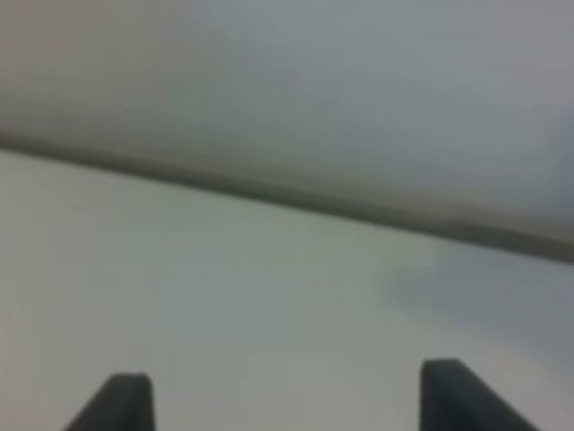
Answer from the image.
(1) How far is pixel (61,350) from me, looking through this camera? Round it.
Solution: About 19 in.
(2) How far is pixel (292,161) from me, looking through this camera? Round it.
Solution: About 23 in.
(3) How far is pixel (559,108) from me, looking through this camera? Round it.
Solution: About 18 in.
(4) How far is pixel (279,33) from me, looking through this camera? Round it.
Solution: About 18 in.
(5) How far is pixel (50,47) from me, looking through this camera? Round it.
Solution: About 20 in.
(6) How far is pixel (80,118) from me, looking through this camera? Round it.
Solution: About 23 in.
